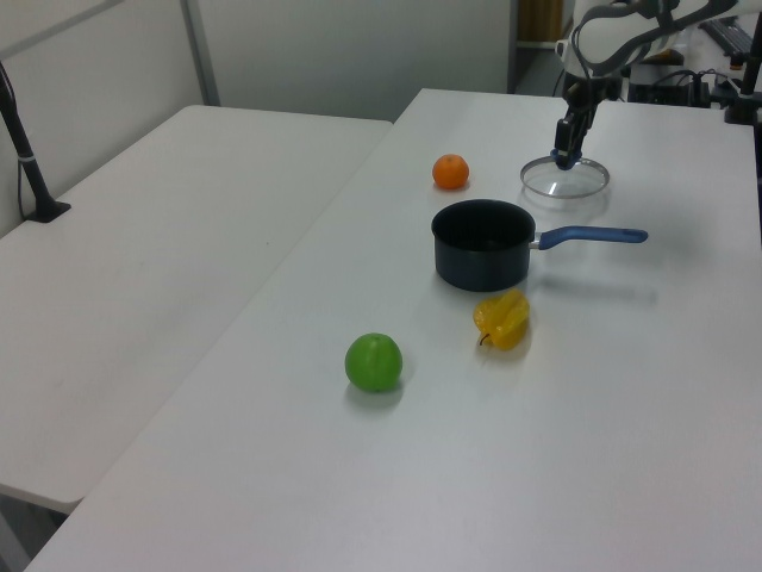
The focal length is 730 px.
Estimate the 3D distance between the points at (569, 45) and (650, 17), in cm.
22.6
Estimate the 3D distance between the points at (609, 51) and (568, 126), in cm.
20.9
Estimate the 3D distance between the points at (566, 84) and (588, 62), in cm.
16.7
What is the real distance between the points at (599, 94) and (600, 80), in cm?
2.5
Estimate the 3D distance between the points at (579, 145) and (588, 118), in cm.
7.1
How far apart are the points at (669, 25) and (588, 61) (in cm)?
13.6
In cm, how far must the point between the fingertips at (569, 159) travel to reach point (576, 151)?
2.9
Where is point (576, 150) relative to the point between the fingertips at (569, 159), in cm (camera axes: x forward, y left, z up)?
1.4, -1.8, 1.9
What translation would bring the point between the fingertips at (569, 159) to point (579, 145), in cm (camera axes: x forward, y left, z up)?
0.5, -2.0, 2.6
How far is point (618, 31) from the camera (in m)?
1.08
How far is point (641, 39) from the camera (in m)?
1.07
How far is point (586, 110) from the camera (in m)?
1.34
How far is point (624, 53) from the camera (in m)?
1.10
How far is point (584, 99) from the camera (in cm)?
129.2
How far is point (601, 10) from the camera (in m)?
1.11
